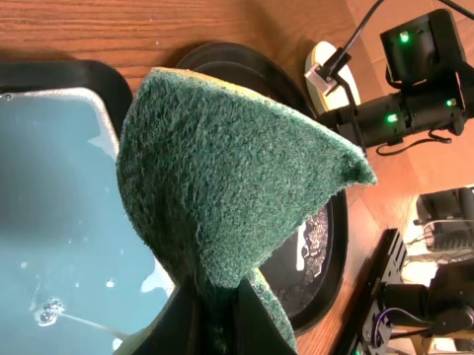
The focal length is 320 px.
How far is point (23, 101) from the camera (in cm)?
23.7
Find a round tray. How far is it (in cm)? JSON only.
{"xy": [229, 62], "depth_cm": 41.8}
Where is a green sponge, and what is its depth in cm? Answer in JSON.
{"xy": [234, 167], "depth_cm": 8.4}
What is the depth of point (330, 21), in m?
0.751
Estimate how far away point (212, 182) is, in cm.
8.5
